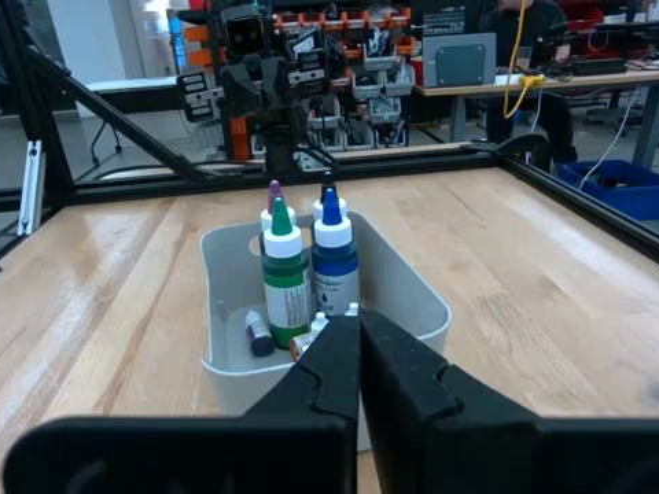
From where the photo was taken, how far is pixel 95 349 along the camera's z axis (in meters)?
0.368

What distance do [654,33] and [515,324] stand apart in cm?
343.6

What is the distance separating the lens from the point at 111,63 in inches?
170.31

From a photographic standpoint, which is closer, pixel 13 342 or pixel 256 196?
pixel 13 342

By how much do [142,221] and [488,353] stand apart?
49.7 cm

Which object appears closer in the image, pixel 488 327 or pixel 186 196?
pixel 488 327

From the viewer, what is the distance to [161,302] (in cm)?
43.0

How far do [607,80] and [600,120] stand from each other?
5.518 ft

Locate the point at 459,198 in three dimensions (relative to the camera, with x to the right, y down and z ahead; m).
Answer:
(0.184, -0.069, 0.638)

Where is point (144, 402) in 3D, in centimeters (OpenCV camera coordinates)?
(-13.3, 11.2, 31.1)

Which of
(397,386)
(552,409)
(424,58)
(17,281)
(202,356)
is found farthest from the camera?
(424,58)

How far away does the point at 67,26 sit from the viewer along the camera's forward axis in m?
4.161

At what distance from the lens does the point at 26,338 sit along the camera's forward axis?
0.385 meters

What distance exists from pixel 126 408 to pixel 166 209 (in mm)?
413

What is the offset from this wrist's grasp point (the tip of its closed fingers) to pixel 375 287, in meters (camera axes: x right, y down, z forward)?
(0.030, 0.014, 0.251)

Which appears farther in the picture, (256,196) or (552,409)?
(256,196)

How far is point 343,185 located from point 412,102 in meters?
1.843

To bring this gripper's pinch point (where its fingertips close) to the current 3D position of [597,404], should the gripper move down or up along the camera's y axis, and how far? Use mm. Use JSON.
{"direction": "down", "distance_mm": 83}

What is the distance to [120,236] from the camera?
58.0 centimetres

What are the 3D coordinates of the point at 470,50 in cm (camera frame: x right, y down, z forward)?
(67.9, -95.5, 216.8)

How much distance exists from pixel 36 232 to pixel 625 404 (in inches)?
27.55

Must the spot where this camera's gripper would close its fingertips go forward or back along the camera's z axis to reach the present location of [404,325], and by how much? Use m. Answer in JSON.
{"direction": "forward", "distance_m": 0.197}

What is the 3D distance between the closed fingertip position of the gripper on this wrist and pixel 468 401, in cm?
4.9

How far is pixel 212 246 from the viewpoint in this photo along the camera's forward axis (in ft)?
1.221

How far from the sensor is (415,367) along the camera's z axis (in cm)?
7.3

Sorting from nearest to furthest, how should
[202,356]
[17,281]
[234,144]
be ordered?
[202,356], [17,281], [234,144]

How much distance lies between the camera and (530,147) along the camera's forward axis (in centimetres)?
74.8
